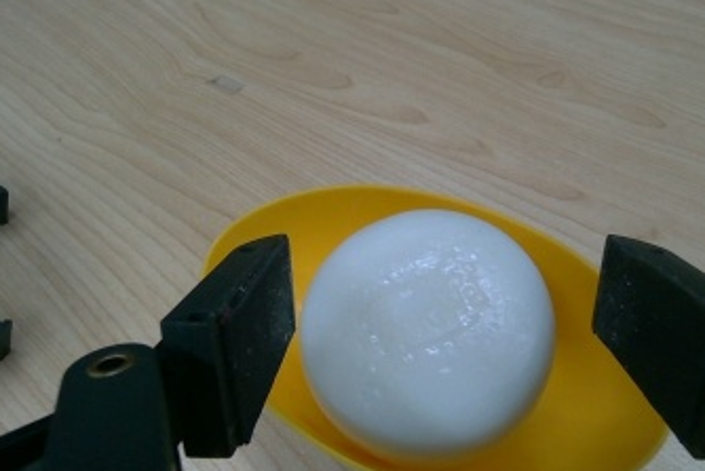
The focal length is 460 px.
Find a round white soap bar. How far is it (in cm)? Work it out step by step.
Pixel: (427, 311)
Edge pixels: (313, 392), (542, 277)
Apparent size = √((542 − 313)² + (392 − 277)²) = 256 px
True size ≈ 6.2 cm
Distance = focal length × true size / apparent size = 460 × 6.2 / 256 = 11.1 cm
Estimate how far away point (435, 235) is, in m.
0.121
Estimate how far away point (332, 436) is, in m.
0.114
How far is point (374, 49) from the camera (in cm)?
25.8
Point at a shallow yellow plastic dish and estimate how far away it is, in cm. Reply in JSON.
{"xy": [589, 436], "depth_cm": 11.2}
